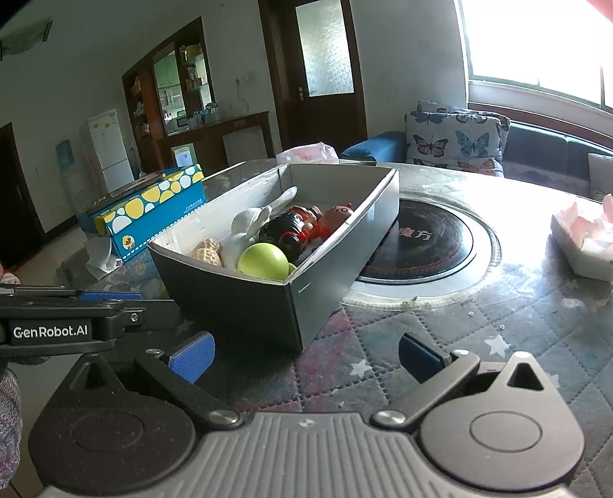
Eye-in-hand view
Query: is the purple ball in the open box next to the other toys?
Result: the ball in the box is actually light green, and it's next to the other toys.
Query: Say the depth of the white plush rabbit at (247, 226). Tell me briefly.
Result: It's roughly 12.7 in from the lens.
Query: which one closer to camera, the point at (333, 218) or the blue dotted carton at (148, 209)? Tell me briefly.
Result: The point at (333, 218) is nearer.
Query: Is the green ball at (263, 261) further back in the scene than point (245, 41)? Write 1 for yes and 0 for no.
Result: 0
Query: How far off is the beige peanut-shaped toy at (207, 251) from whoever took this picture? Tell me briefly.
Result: About 11.6 in from the camera.
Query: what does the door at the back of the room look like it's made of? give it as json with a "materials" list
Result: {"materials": ["wood", "glass"]}
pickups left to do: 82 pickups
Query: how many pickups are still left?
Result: 82 pickups
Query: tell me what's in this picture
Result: a black gripper faces an open box of small toys on a table with a quilted-pattern cover, with a sofa, cushions and a door in the room behind.
